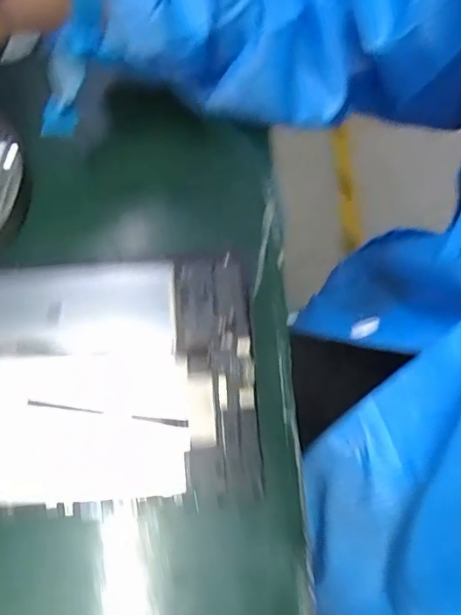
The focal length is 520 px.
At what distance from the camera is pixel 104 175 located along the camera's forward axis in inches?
16.52

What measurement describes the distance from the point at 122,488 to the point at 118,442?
0.026 metres

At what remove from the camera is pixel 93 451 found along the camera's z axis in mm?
290

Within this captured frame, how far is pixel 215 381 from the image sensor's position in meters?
0.308

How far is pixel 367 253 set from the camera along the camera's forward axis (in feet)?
1.727

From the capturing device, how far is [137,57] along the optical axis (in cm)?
32.6

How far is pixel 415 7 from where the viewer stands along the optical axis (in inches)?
12.88

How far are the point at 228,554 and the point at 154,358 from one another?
12.8 centimetres

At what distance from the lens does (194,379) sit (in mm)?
308

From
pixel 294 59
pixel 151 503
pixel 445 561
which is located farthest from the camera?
pixel 294 59

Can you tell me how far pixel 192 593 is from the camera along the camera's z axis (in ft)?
0.959

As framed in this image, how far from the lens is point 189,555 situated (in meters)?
0.294

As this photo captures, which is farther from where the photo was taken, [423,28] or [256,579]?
[423,28]

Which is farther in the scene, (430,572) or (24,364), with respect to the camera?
(24,364)

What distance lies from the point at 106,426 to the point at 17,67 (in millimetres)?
229

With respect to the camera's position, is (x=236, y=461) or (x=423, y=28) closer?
(x=236, y=461)

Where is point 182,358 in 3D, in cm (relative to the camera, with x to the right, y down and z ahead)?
(-3.0, 3.3, 31.2)

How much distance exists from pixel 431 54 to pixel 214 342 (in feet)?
0.669

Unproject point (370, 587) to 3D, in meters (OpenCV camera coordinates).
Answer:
(0.095, 0.194, 0.341)

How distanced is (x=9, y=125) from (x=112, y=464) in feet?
0.796

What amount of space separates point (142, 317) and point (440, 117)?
26.1cm

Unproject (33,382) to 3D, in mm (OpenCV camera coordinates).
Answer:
(-119, 47, 299)

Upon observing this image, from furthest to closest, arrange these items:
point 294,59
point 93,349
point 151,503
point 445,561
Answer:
point 294,59 > point 93,349 > point 151,503 > point 445,561
